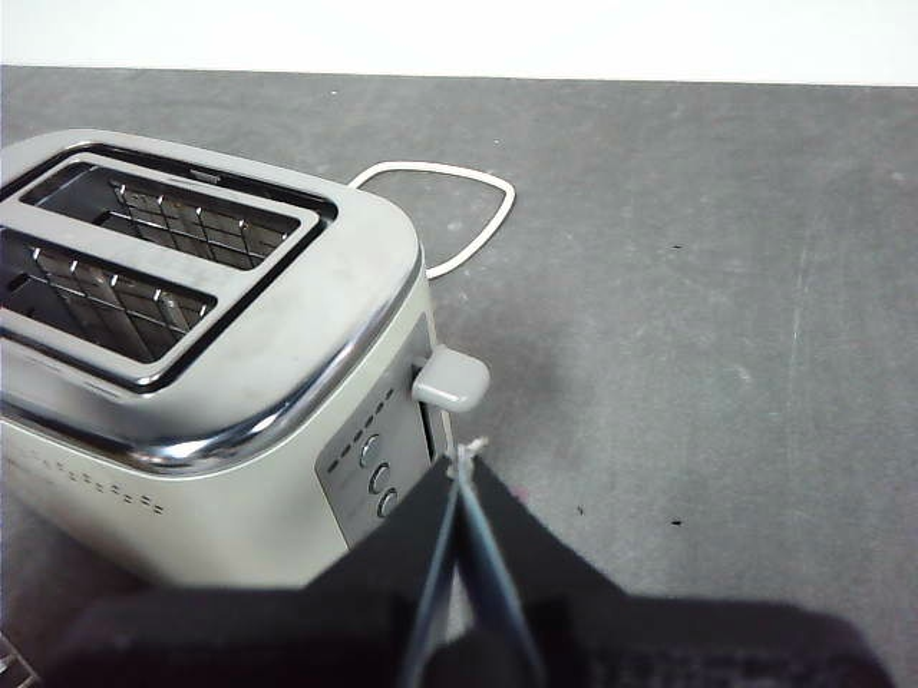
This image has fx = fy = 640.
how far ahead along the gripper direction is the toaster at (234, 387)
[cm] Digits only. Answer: 8.2
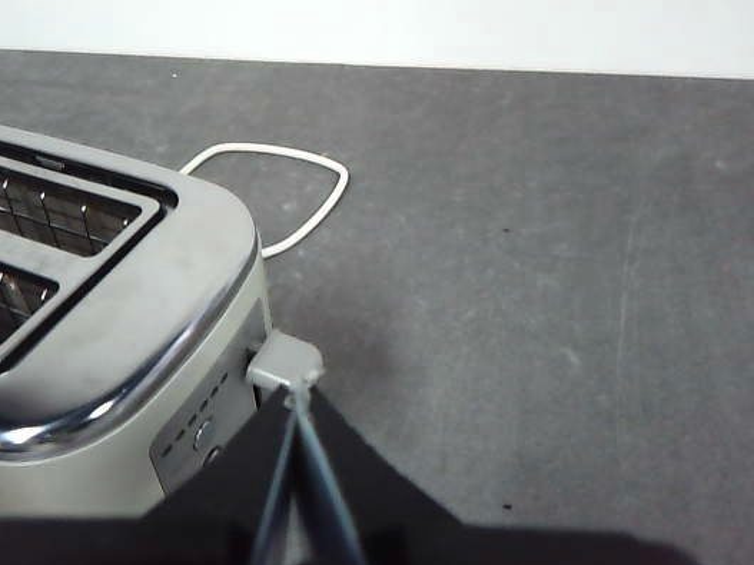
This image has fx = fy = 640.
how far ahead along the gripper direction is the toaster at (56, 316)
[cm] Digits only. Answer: 10.2
